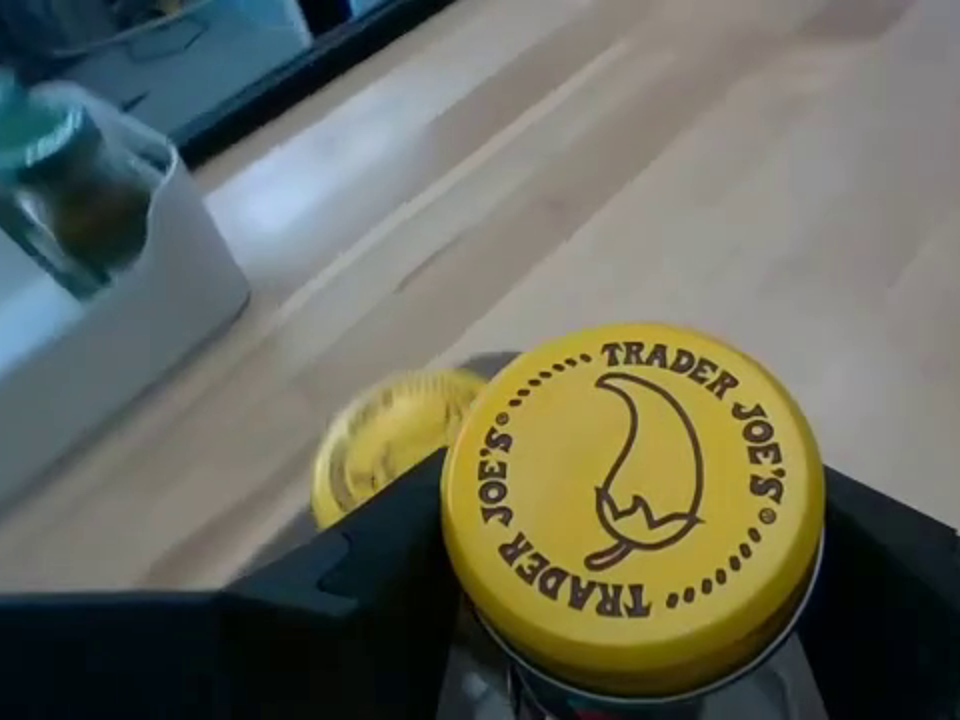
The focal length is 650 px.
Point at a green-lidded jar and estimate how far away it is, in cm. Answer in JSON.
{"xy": [43, 153], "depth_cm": 24.6}
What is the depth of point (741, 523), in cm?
7.1
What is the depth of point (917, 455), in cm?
25.2
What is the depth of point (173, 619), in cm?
3.6
